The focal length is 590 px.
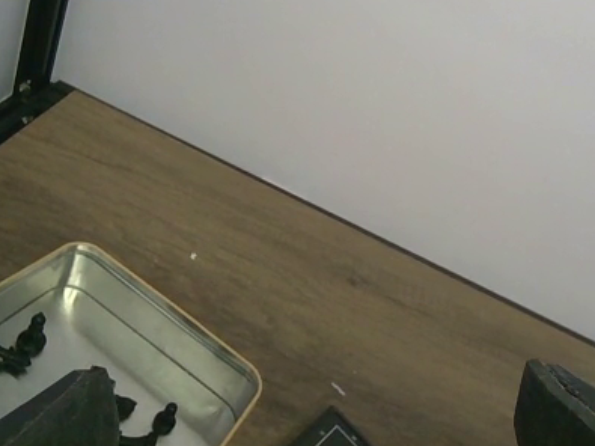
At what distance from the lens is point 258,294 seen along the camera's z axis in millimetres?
570

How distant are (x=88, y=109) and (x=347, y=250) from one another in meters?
0.34

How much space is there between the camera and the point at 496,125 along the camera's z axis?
0.64m

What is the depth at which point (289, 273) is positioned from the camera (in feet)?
2.00

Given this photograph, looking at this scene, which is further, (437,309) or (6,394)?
(437,309)

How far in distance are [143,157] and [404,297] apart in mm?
326

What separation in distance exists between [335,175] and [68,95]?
322mm

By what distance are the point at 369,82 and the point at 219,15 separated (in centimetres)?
17.9

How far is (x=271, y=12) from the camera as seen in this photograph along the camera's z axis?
0.62 metres

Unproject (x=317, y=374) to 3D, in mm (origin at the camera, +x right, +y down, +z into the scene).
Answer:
(18, 133, 529)

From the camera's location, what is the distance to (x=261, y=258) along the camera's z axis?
1.995ft

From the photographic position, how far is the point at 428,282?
2.301ft

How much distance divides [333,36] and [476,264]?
0.34 m

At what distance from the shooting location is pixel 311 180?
72.6cm

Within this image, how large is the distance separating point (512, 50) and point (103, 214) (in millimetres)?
441

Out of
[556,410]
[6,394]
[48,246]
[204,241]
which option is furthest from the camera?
[204,241]

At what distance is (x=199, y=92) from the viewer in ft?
2.26

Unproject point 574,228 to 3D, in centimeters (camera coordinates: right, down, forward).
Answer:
(33.3, 0.6, 69.8)

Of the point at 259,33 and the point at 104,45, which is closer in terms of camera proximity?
the point at 259,33

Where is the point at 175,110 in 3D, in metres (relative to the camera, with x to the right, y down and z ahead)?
(-0.146, -0.135, 0.707)

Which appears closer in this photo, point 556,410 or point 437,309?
point 556,410

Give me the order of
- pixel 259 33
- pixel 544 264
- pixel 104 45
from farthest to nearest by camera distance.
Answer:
pixel 544 264, pixel 104 45, pixel 259 33

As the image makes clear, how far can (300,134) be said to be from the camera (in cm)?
69.4
